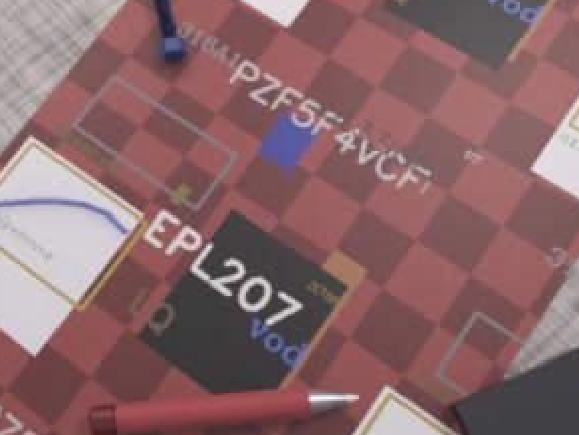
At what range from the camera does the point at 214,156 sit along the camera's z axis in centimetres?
35.2

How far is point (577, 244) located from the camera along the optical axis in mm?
359

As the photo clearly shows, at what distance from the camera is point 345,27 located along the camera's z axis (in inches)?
14.94

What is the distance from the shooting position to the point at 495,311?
13.61 inches

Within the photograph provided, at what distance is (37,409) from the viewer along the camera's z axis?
1.011 feet

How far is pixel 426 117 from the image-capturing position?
0.369 metres

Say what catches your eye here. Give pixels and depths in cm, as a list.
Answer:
- marker [212,409]: 30.5 cm

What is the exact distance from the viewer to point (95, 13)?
36.9cm
